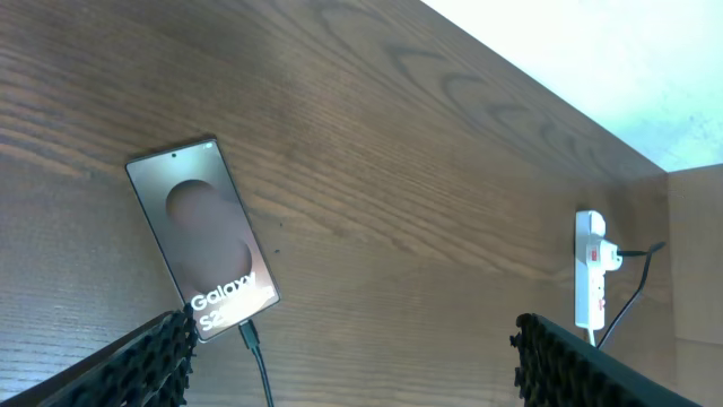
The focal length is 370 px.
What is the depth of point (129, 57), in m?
0.311
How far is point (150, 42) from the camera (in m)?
0.321
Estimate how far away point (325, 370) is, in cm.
37.6
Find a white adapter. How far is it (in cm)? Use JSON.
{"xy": [599, 259], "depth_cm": 61.3}
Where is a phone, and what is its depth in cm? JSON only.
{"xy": [189, 198], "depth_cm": 31.5}
